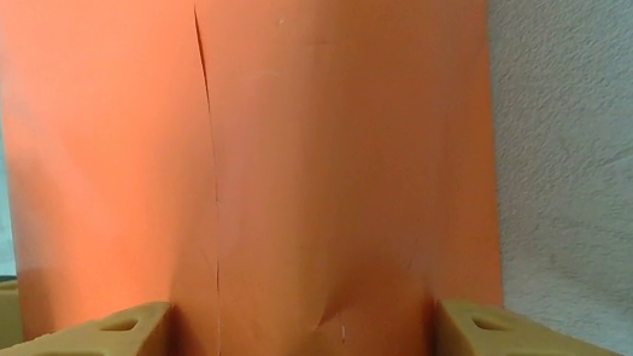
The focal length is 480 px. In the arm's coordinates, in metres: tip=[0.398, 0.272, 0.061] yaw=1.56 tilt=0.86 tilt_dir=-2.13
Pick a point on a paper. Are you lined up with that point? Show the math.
Paper: pixel (330, 169)
Going straight down, the gripper lands at: (306, 324)
Error right in the picture ≈ 0.019 m
Error up in the picture ≈ 0.032 m
Picture right, in the arm's axes = (cos(yaw), sin(yaw)) = (cos(1.56), sin(1.56)) = (0.011, 1.000)
Picture up, in the arm's axes = (-sin(yaw), cos(yaw)) = (-1.000, 0.011)
Move = error right × picture right + error up × picture up = 0.019 × (0.011, 1.000) + 0.032 × (-1.000, 0.011) = (-0.032, 0.019) m
New position = tip + move = (0.398, 0.272) + (-0.032, 0.019) = (0.366, 0.291) m
Length of the move = √((-0.032)² + 0.019²) = 0.037 m
Lined up (within 0.02 m)? 0.037 ≥ 0.02, so no
